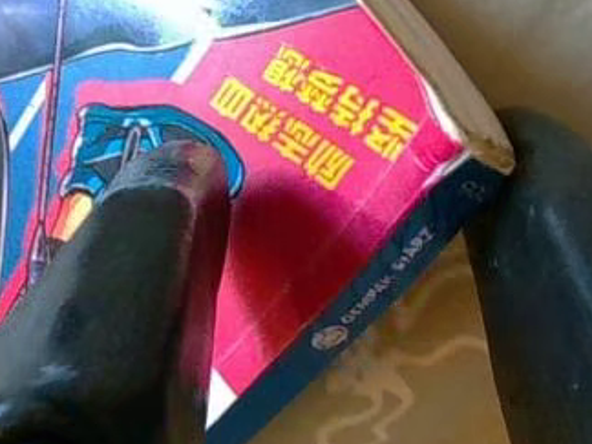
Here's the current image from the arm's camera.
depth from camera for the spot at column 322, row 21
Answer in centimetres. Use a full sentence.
The estimated depth of the spot at column 322, row 21 from the camera is 9.9 cm.
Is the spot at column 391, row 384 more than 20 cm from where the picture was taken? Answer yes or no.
no
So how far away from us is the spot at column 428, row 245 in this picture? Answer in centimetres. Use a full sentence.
The camera is separated from the spot at column 428, row 245 by 9.2 cm.
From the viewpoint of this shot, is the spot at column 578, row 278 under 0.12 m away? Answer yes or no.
yes
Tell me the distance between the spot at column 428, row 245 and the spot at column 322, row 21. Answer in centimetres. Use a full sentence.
The spot at column 428, row 245 and the spot at column 322, row 21 sit about 3.4 cm from each other.
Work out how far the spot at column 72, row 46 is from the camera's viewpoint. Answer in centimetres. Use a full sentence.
The spot at column 72, row 46 has a depth from the camera of 13.1 cm.
